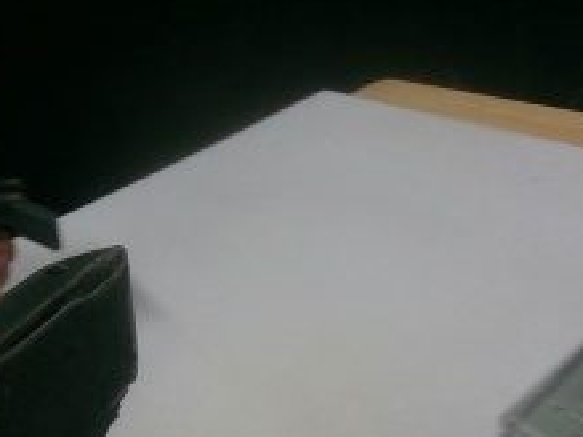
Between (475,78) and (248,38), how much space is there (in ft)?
2.746

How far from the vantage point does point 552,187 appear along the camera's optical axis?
1.374 ft

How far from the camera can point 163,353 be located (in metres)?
0.379

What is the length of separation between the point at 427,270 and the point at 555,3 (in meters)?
1.382

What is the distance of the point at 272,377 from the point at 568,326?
168 mm

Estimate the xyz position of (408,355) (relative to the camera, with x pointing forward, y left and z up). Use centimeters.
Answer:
(31.8, -6.6, -7.7)

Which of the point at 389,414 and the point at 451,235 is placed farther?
the point at 451,235

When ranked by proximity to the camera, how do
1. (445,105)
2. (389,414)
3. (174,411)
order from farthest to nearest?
(445,105) → (174,411) → (389,414)

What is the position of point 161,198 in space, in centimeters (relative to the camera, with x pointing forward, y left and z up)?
(58.2, 12.5, 1.9)

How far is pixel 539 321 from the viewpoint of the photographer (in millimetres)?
311

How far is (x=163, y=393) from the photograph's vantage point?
348 mm

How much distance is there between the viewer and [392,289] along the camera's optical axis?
0.371 m

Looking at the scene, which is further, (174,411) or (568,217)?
(568,217)

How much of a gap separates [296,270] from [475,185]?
160 millimetres

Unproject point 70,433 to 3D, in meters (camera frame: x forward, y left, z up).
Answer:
(0.071, 0.026, -0.025)

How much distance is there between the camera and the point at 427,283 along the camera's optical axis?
1.197 ft

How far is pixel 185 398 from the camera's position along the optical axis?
1.110ft

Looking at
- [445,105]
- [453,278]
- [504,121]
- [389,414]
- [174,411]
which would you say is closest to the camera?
[389,414]

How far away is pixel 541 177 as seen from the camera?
1.427 ft

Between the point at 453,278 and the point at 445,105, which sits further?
the point at 445,105

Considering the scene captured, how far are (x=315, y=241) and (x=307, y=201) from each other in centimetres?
6.6

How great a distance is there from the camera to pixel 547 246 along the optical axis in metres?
0.364

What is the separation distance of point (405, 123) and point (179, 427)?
0.381m
